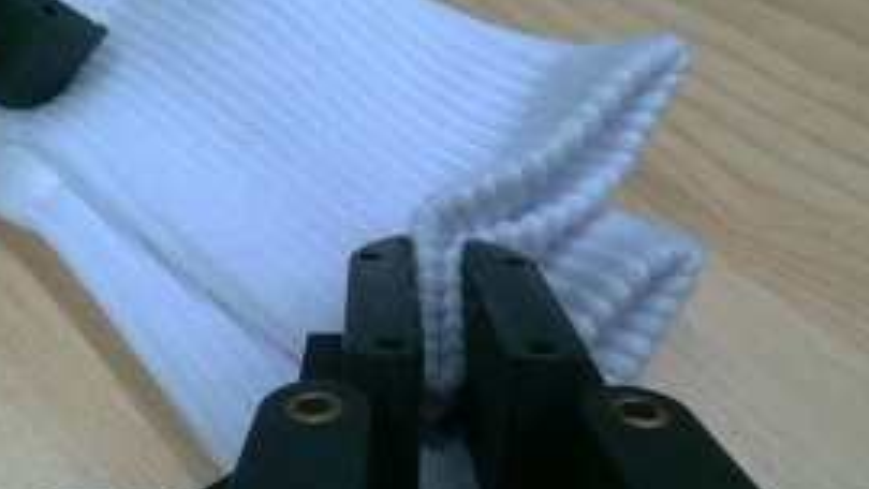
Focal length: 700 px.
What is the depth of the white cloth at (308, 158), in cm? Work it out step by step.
True span ≈ 12.1 cm
Edges: (18, 221), (679, 78)
Apparent span = √((679 - 18)² + (221 - 78)²) = 676 px
Depth = focal length × true span / apparent span = 700 × 12.1 / 676 = 12.5 cm
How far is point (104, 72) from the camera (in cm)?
13.7
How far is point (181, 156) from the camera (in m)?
0.12
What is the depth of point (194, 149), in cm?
12.5
